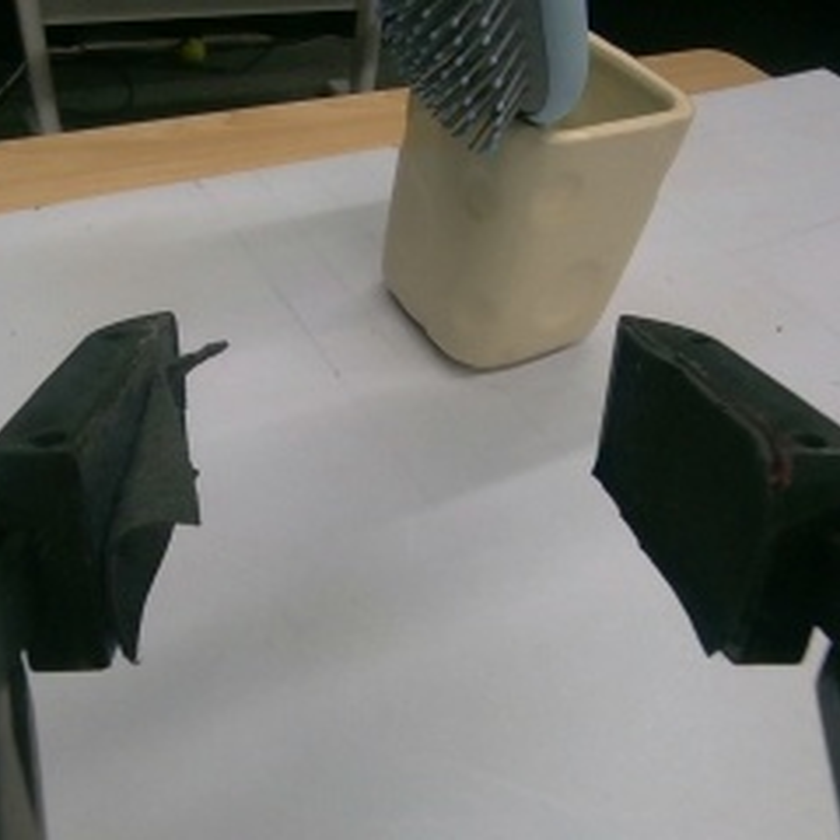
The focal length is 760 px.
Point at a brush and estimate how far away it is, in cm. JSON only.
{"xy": [495, 54], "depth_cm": 19.6}
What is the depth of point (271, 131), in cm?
47.4
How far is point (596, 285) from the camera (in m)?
0.302
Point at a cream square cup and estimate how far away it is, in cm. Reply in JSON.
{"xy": [519, 218], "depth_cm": 25.6}
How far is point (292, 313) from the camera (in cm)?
33.3
